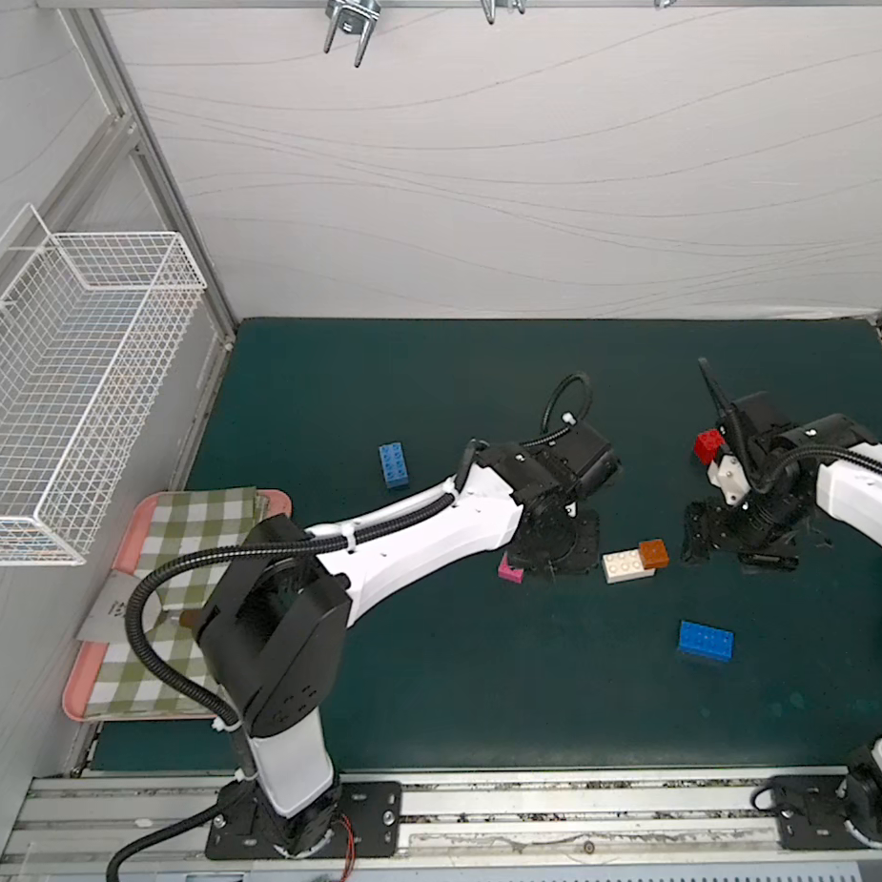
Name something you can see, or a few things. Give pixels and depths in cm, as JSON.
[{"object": "aluminium base rail", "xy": [593, 814], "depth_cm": 76.3}]
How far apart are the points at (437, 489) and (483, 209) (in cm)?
65.6
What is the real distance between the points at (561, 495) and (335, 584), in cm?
22.7
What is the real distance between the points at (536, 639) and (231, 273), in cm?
78.6
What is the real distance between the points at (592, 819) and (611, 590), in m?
0.262
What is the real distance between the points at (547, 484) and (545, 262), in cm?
65.1
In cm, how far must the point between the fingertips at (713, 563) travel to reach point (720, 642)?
10.2
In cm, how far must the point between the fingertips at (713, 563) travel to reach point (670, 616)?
10.6
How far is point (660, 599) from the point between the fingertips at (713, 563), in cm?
11.0
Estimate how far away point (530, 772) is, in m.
0.784
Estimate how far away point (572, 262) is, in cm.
118.4
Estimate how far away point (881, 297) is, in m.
1.251
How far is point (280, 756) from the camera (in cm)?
55.4
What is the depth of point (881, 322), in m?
1.271
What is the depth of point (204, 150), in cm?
99.8
